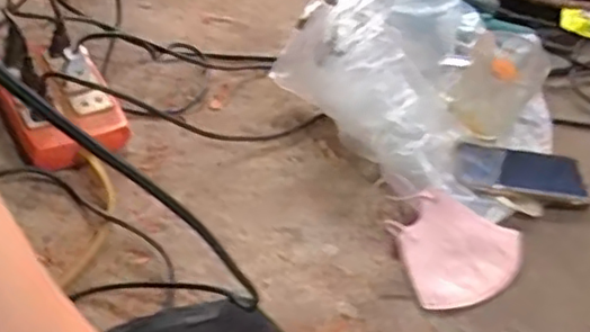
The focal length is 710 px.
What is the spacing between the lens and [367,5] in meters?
0.79

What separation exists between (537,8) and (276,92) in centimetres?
38.3

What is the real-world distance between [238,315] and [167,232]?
6.61 inches

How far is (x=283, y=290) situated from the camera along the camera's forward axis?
0.67m

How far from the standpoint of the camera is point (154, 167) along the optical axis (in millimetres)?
742

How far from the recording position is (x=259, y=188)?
2.459ft

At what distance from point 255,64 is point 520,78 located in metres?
0.32

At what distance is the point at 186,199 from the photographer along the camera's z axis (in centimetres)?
72.2

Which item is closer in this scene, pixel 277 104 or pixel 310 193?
pixel 310 193

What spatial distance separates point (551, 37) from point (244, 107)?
413mm

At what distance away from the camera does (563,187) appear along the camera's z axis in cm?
80.2

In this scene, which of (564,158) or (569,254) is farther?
(564,158)

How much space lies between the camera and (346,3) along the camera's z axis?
0.79 meters

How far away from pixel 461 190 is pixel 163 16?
46.1cm

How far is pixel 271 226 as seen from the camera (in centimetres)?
71.9

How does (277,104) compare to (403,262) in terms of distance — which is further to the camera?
(277,104)

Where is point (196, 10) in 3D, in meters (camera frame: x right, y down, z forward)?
(-0.136, -0.213, 0.961)

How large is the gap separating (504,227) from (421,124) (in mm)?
133

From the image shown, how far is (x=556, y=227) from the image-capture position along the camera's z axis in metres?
0.76

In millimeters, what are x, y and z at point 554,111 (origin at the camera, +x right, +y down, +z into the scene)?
(315, -67, 891)

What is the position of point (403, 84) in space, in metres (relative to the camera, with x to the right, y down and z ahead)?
(0.117, -0.088, 0.778)
